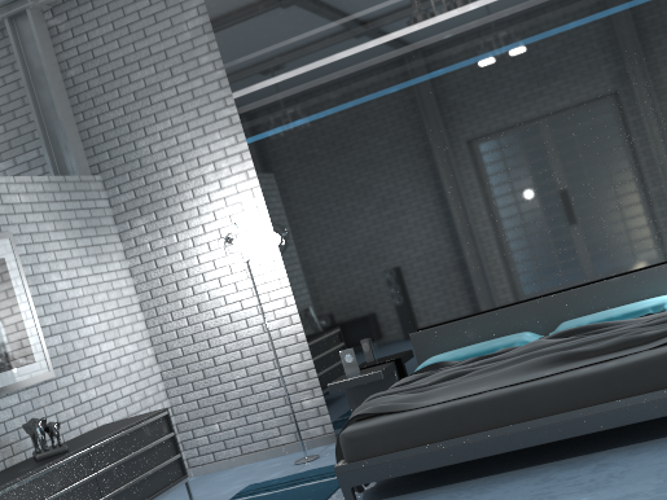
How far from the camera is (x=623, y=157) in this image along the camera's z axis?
7.79 m

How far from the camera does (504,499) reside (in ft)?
17.6

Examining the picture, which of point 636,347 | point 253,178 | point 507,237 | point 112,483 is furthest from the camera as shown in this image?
point 253,178

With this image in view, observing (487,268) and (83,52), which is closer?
(487,268)

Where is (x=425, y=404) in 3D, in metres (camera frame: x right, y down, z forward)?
(0.48, 0.81, 6.02)

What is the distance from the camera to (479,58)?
26.3ft

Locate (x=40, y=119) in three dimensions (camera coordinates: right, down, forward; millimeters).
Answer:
(-2284, -1018, 8857)

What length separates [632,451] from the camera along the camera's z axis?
560 cm

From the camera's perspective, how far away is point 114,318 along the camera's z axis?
854cm

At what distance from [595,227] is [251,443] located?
304 cm

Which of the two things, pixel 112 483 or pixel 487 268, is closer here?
pixel 112 483

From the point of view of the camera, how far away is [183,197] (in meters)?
8.84

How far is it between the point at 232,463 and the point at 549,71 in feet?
12.3

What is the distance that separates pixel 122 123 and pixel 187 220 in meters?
0.93

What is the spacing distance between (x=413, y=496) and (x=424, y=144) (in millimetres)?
2974

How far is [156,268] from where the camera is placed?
8.94 meters

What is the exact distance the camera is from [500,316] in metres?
7.93

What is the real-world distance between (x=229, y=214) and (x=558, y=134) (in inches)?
98.4

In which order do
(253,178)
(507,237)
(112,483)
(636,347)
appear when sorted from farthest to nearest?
(253,178)
(507,237)
(112,483)
(636,347)

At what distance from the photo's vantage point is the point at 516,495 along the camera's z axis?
5.38 m

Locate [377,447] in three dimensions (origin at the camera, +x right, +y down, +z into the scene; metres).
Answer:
(0.23, 1.03, 5.96)

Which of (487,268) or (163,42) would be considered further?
(163,42)

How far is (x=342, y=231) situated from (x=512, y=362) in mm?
2321
